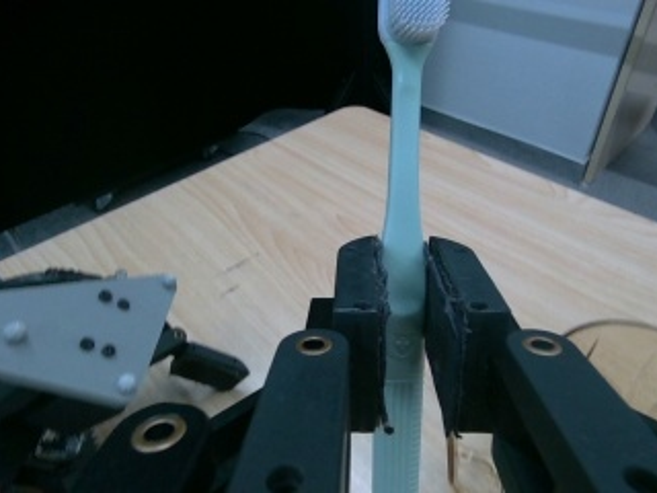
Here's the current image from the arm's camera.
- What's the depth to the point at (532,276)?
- Roughly 333 mm.
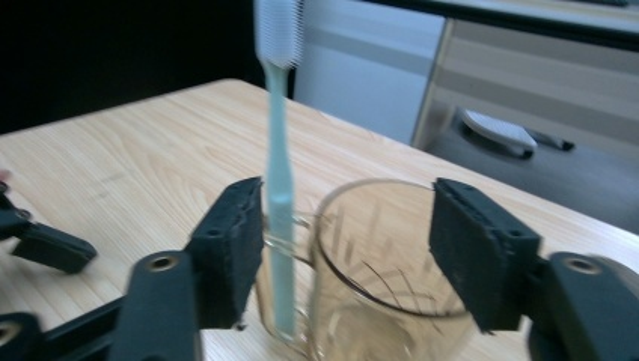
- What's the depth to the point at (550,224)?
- Roughly 319 mm.
